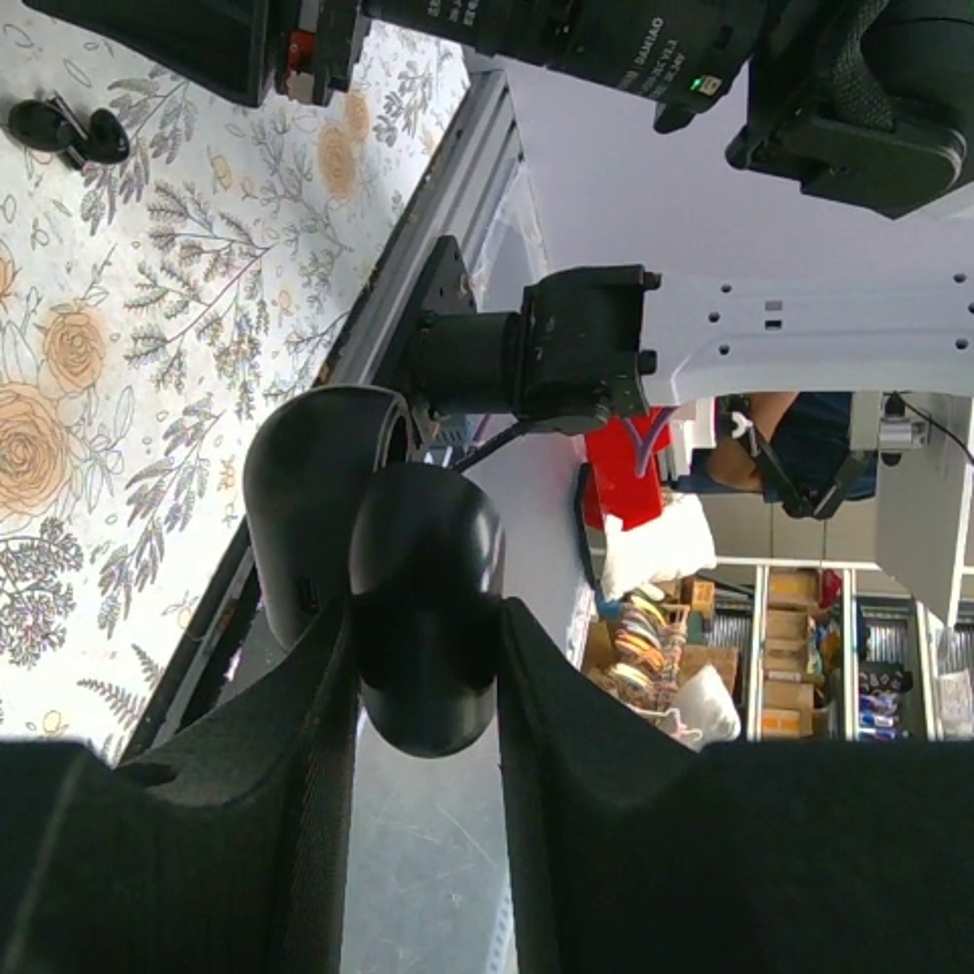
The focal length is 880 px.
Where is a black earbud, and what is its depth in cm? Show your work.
Position in the image: (45, 126)
Edges: (8, 116), (127, 150)
Size in pixels = √((127 - 8)² + (150 - 116)²) = 124 px
True size ≈ 4.0 cm
Distance from the camera = focal length · true size / size in pixels = 880 · 4.0 / 124 = 28.4 cm
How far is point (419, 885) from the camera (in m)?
0.572
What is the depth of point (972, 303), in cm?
41.0
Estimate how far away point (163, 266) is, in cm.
33.7
